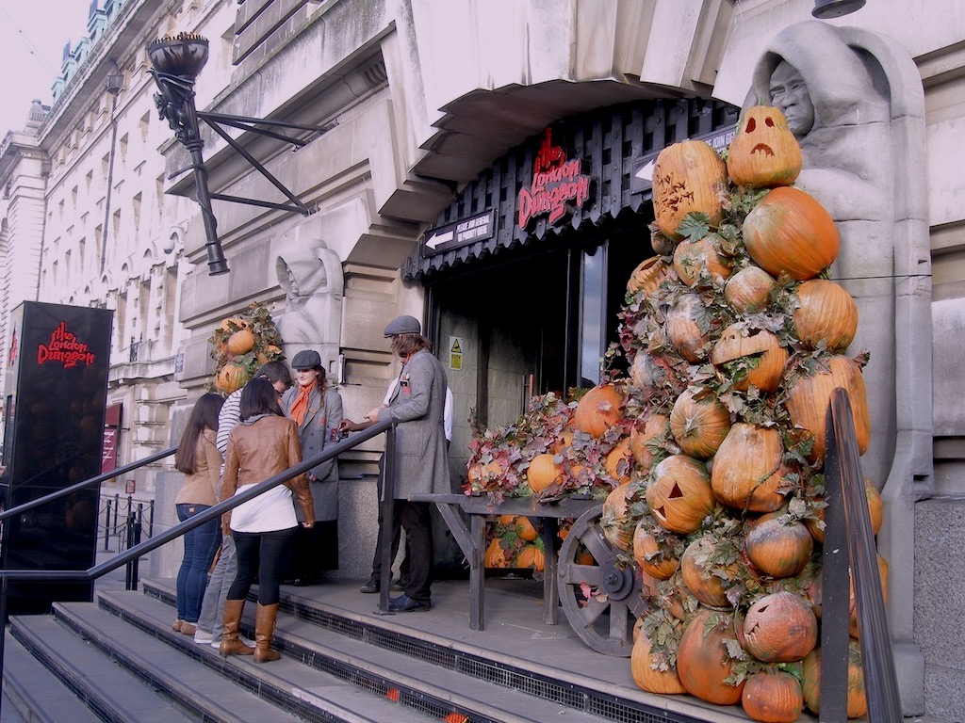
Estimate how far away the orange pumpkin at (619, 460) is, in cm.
532.8
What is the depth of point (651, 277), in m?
4.96
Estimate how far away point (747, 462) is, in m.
3.85
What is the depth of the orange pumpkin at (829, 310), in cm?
398.6
